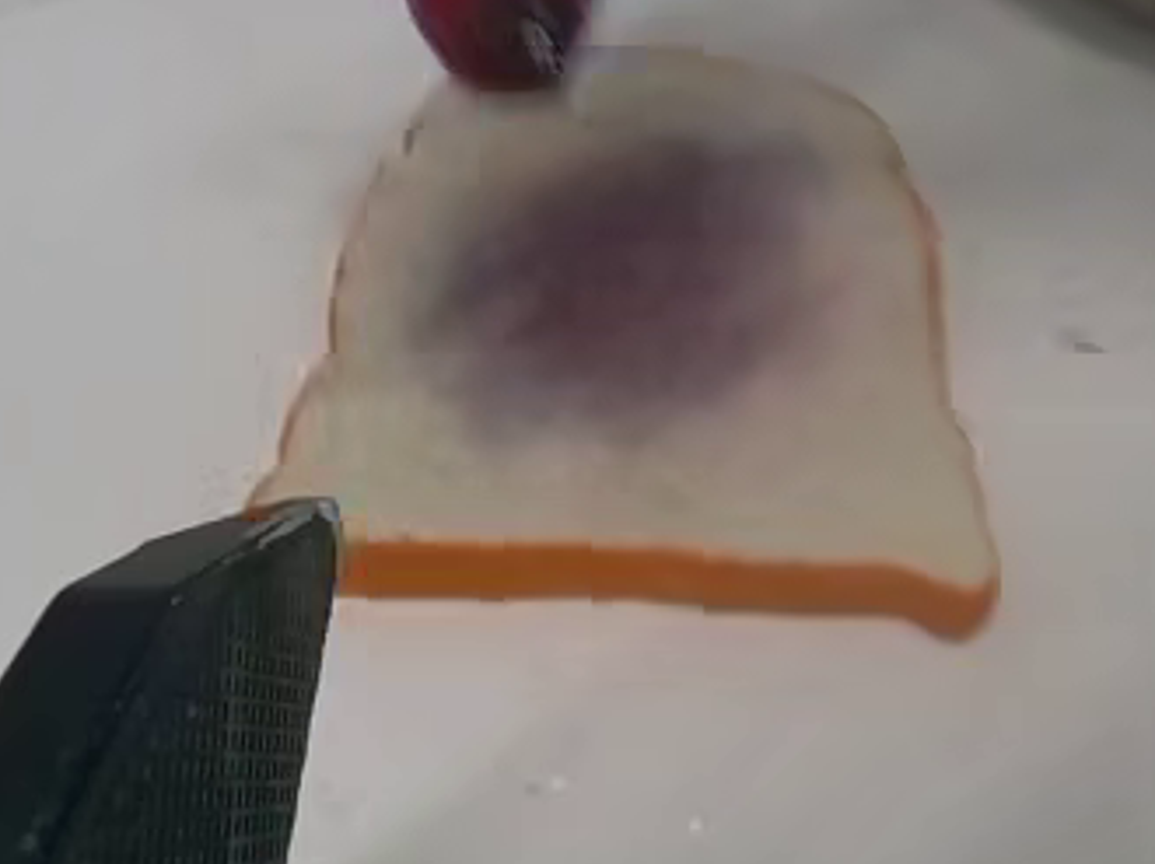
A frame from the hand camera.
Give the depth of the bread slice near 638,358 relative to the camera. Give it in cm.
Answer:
Approximately 22.1 centimeters.
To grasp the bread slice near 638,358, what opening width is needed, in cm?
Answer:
Approximately 9.9 centimeters.
